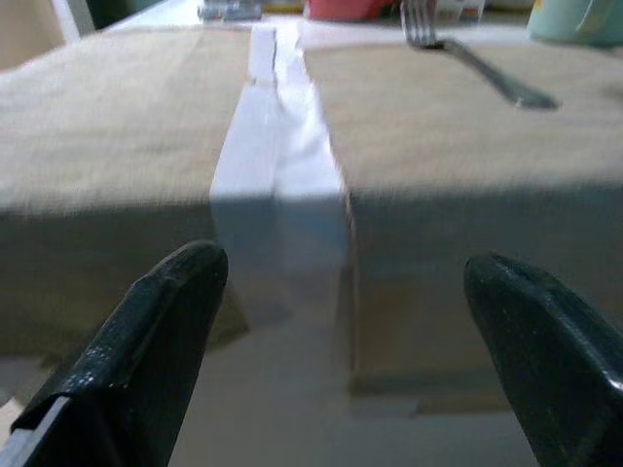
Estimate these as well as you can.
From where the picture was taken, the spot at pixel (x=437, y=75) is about 24.5 centimeters away.
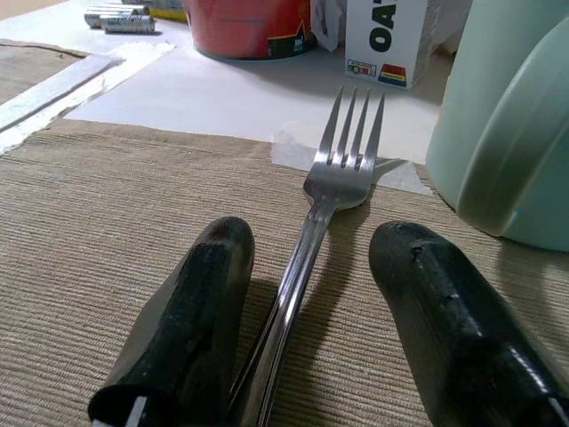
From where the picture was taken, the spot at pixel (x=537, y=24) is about 8.3 centimeters away.
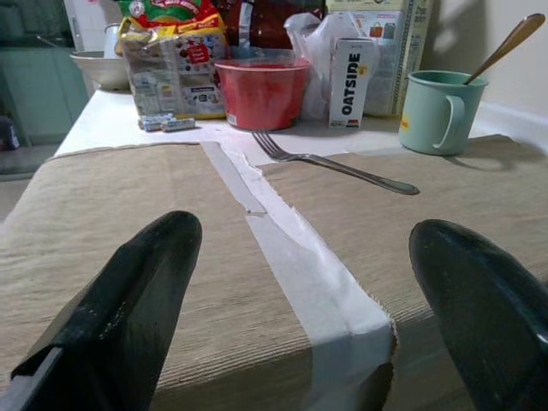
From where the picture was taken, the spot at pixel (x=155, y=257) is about 7.3 centimeters away.
